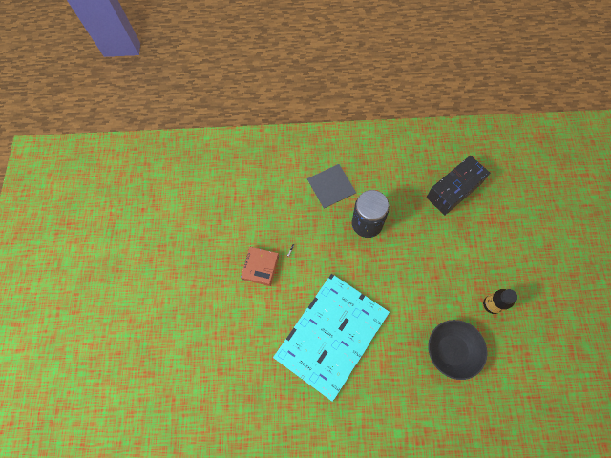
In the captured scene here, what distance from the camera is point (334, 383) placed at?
0.960 m

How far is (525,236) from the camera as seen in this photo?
1075 millimetres

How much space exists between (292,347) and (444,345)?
344 millimetres

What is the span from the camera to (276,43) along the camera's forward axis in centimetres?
231.1

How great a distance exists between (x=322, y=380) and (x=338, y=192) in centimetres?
46.3

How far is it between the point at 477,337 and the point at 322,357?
349mm

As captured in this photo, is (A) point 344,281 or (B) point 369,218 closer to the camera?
(B) point 369,218

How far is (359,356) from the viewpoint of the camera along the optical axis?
0.978 metres

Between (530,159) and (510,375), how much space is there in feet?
1.823

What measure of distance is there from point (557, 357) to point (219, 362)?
76.2cm

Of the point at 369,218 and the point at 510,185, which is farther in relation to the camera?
the point at 510,185

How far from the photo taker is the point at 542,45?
2.249 m

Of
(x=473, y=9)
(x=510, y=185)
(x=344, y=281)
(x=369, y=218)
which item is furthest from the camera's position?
(x=473, y=9)

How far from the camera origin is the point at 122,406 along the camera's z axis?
97.0 cm

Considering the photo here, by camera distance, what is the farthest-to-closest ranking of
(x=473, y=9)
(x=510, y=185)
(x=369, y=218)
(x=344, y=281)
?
1. (x=473, y=9)
2. (x=510, y=185)
3. (x=344, y=281)
4. (x=369, y=218)

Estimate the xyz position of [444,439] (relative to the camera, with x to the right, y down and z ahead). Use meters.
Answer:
(0.296, 0.448, 0.926)

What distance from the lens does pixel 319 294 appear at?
102.9 cm

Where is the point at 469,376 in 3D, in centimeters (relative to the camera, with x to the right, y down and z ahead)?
(35.1, 31.6, 93.4)

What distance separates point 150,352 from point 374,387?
1.702ft

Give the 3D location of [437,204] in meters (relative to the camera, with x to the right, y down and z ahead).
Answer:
(0.332, -0.061, 1.092)

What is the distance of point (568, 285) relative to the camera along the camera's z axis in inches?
40.54

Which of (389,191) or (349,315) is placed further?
(389,191)

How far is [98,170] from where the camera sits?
1.178 m
